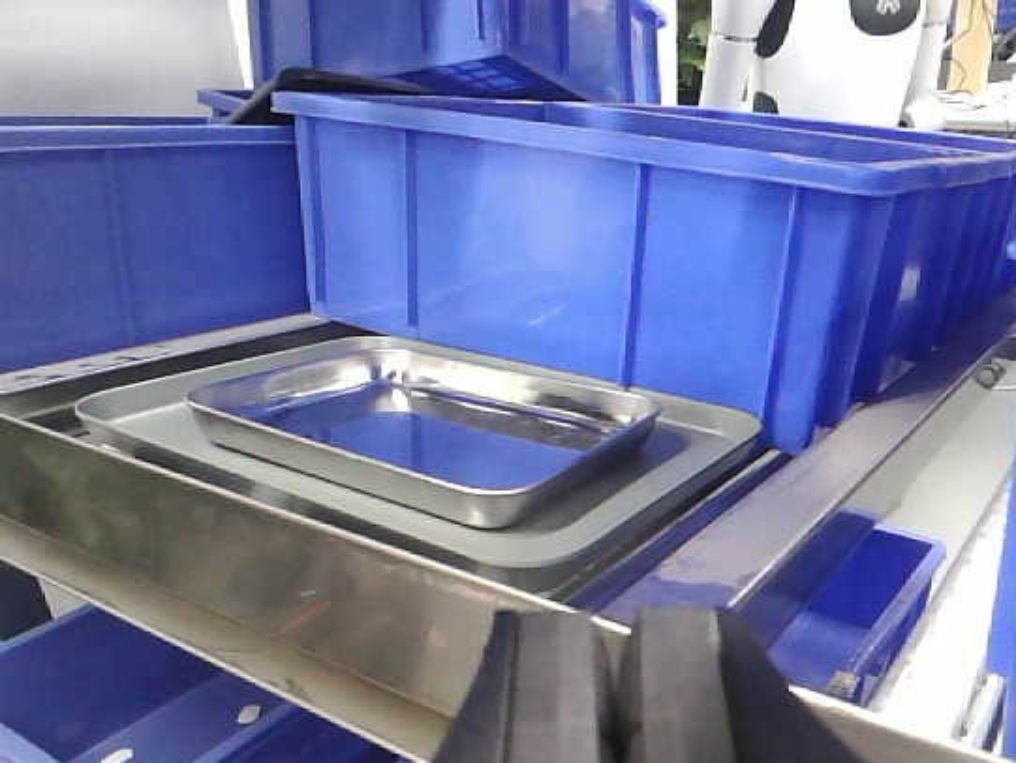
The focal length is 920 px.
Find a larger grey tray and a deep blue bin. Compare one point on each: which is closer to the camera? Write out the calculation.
Larger grey tray: at (699, 440), depth: about 53.4 cm
Deep blue bin: at (147, 233), depth: about 66.4 cm
Comparison: 53.4 < 66.4
Closer to the camera: larger grey tray
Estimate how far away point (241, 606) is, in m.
0.41
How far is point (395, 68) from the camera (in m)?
0.90
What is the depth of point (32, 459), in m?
0.47
